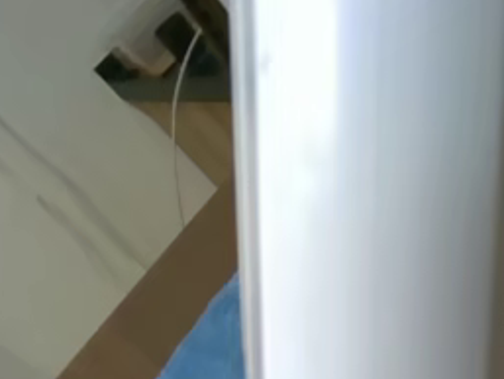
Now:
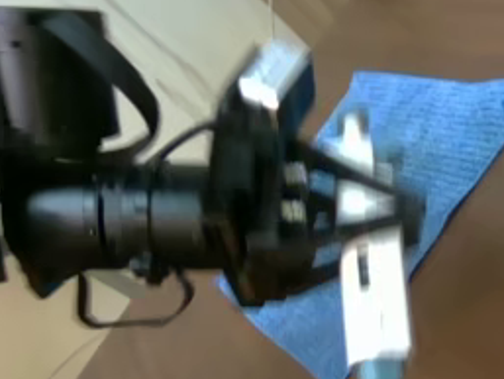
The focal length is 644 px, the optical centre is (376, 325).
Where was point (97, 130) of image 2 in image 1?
moved
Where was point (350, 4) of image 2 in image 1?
hidden
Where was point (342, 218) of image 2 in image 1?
out of view
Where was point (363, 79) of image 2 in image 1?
hidden
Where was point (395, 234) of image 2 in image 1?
out of view
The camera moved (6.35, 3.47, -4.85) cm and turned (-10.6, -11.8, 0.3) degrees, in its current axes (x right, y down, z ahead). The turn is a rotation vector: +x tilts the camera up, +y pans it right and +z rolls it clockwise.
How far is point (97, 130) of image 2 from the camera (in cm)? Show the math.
Match in image 1: it moved, so can't triangulate
Depth ~ 31.3 cm
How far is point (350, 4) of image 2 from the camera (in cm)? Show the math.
Match in image 1: hidden, so can't triangulate
Depth ~ 88.8 cm
